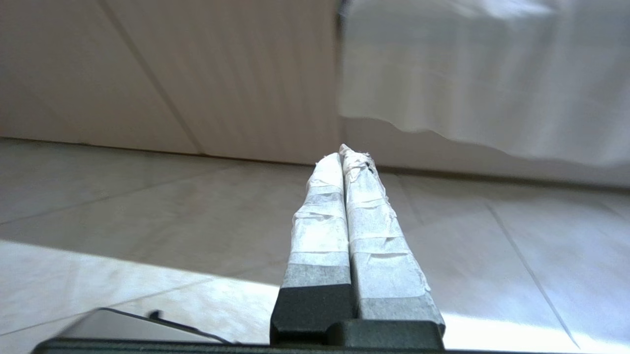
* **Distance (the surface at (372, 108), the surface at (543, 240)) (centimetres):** 53.7
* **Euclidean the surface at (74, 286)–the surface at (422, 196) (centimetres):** 95.7
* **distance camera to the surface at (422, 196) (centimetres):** 86.4
